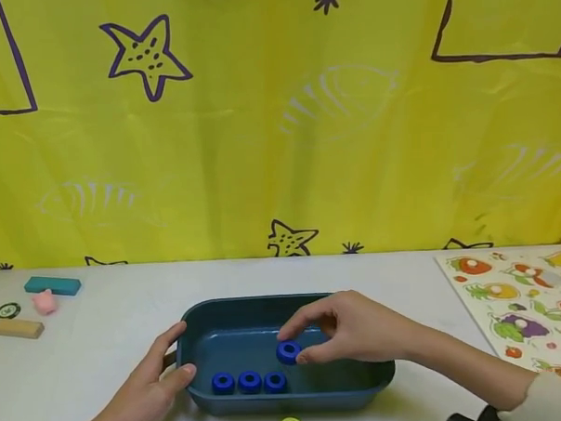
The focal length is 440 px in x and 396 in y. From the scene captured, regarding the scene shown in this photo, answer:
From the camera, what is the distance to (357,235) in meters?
0.751

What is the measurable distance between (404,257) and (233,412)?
407 mm

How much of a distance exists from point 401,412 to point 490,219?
1.243ft

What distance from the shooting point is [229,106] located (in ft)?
1.880

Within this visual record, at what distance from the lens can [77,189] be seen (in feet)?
2.006

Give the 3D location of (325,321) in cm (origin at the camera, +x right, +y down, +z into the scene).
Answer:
(5.0, 14.0, 50.4)

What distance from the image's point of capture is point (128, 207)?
648mm

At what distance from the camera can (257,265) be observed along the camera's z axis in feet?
2.376

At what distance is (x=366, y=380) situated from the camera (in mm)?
538

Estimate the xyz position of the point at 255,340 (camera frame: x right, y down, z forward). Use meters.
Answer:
(-0.033, 0.193, 0.574)

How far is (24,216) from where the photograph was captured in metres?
0.634

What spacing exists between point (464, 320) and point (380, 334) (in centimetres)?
23.8

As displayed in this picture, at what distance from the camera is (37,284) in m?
0.653

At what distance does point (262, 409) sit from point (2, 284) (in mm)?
496

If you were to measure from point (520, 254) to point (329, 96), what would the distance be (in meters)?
0.417

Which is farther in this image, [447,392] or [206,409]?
[447,392]

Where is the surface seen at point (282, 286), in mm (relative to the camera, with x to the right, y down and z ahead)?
(2, 129, 670)

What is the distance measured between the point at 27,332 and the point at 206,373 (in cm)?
28.2

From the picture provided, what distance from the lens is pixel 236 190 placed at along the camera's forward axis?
2.174 ft
